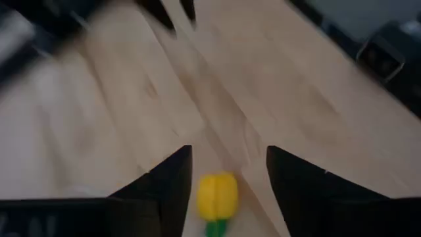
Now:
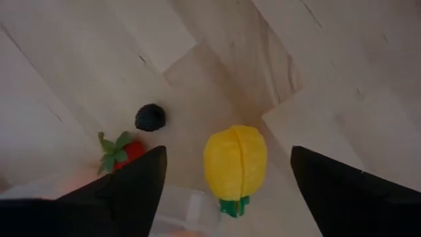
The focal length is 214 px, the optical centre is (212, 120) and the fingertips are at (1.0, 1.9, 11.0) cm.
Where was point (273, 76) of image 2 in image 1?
[248, 145]
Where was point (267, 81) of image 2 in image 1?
[244, 148]
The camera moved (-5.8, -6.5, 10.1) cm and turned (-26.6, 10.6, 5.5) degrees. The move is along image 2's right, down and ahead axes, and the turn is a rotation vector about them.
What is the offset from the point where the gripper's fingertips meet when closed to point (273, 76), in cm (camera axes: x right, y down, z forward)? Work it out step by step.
In image 1: (248, 145)
Lens distortion: small
With the camera's turn undone = (248, 145) rotated by (26.6, -10.6, -5.5) degrees = (206, 41)
Parallax in x = 206 − 273 = -67 px
Pixels from centre = 206 − 212 = -6 px
Depth = (focal length × move right − pixels from centre × move ahead) / parallax = (214 × (-5.8) − (-6) × 10.1) / (-67) = (-1241.2 − (-60.6)) / (-67) = -1180.6 / (-67) = 17.6 cm
Right of the camera = (x − centre x) × depth / focal length = (273 − 212) × 17.6 / 214 = 5.0 cm
Down from the camera = (y − centre y) × depth / focal length = (76 − 120) × 17.6 / 214 = -3.6 cm
From the fingertips = (right, down, depth) − fingertips = (5.0, -3.6, 17.6) − (1.0, 1.9, 11.0) = (4.0, -5.5, 6.6) cm
Would closing now pinch that exact spot? no
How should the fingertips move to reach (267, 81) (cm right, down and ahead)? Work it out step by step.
In image 1: (244, 148)
Lens distortion: small
With the camera's turn undone = (244, 148) rotated by (26.6, -10.6, -5.5) degrees = (202, 44)
Parallax in x = 202 − 267 = -65 px
Pixels from centre = 202 − 212 = -10 px
Depth = (focal length × move right − pixels from centre × move ahead) / parallax = (214 × (-5.8) − (-10) × 10.1) / (-65) = (-1241.2 − (-101)) / (-65) = -1140.2 / (-65) = 17.5 cm
Right of the camera = (x − centre x) × depth / focal length = (267 − 212) × 17.5 / 214 = 4.5 cm
Down from the camera = (y − centre y) × depth / focal length = (81 − 120) × 17.5 / 214 = -3.2 cm
From the fingertips = (right, down, depth) − fingertips = (4.5, -3.2, 17.5) − (1.0, 1.9, 11.0) = (3.5, -5.1, 6.5) cm
Would closing now pinch that exact spot? no
